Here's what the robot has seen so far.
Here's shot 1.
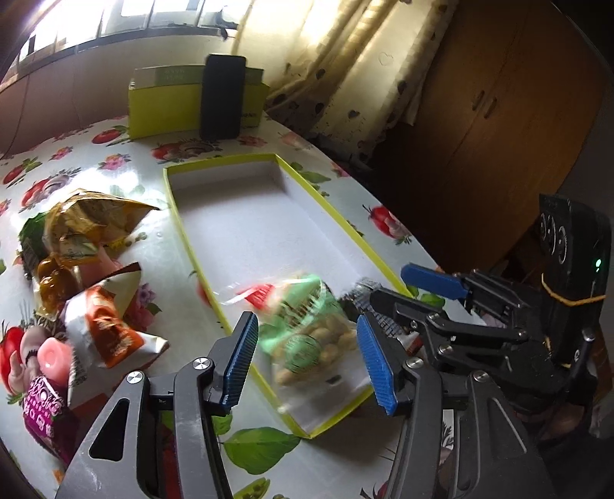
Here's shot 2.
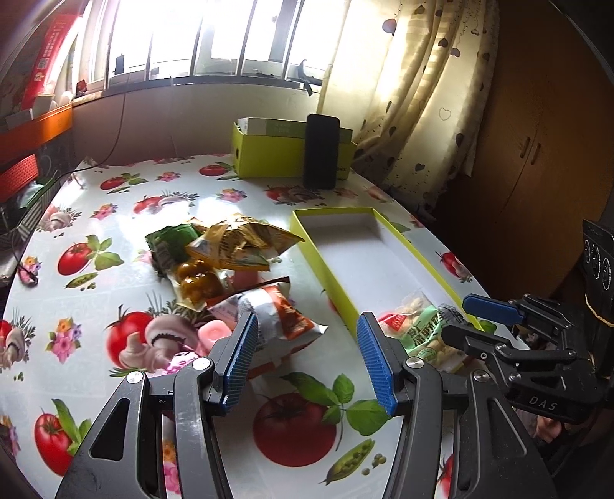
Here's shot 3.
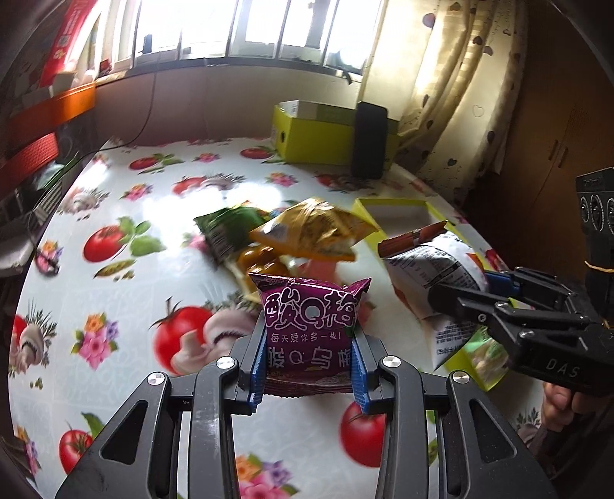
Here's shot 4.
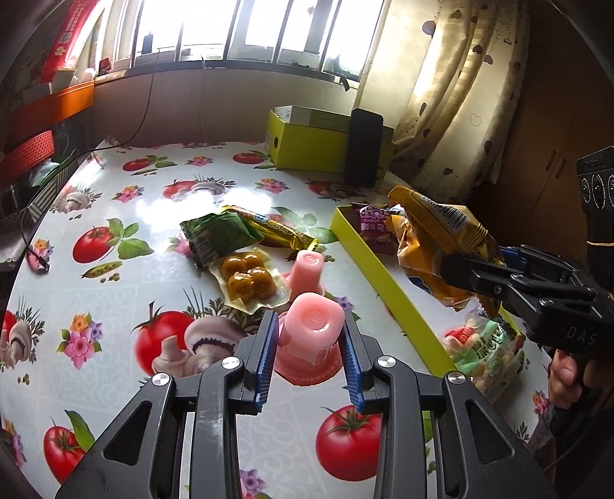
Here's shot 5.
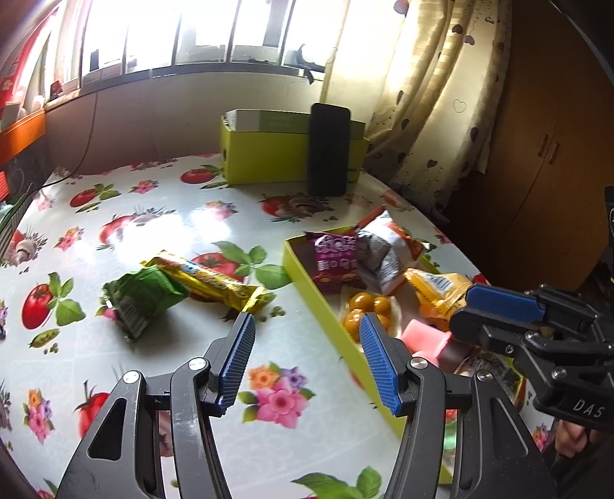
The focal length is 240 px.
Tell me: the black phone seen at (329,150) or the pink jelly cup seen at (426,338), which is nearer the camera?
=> It looks like the pink jelly cup is nearer.
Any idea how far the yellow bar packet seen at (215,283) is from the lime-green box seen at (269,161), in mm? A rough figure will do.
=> roughly 252 millimeters
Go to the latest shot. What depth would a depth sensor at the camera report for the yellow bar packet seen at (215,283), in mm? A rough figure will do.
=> Its depth is about 199 millimeters.
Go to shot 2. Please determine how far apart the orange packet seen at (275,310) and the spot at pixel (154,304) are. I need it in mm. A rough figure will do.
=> Around 143 millimeters, point to point.
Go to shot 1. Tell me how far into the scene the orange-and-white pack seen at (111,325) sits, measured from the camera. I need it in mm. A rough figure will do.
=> It's about 89 millimeters away.
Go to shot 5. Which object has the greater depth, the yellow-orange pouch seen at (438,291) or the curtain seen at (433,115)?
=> Probably the curtain.
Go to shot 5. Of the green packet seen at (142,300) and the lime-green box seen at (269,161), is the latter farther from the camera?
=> Yes
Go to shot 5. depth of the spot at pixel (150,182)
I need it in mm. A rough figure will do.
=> About 349 millimeters.
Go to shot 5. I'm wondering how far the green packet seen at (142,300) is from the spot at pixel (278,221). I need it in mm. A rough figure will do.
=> approx 204 millimeters
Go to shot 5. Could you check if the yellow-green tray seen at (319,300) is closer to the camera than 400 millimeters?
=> Yes
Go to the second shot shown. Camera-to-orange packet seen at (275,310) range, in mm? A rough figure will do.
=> It's about 171 millimeters away.
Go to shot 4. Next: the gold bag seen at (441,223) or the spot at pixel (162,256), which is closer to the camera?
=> It looks like the gold bag seen at (441,223) is nearer.
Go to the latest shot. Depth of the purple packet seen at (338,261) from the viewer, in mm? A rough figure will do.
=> Approximately 227 millimeters.
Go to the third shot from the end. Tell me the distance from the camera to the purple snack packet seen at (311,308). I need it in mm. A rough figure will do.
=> That's 98 millimeters.
